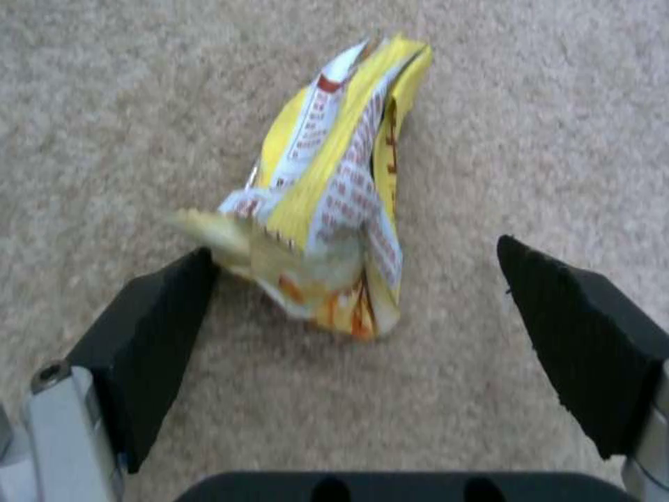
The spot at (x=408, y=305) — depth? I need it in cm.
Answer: 14.0 centimeters
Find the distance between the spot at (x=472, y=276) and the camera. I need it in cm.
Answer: 14.4 centimeters
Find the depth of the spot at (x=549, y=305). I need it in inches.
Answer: 4.0 inches
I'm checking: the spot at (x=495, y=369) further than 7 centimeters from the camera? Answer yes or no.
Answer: yes
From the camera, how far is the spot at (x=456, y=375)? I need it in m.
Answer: 0.139 meters
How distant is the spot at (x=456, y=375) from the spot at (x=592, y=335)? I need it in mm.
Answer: 60 millimeters
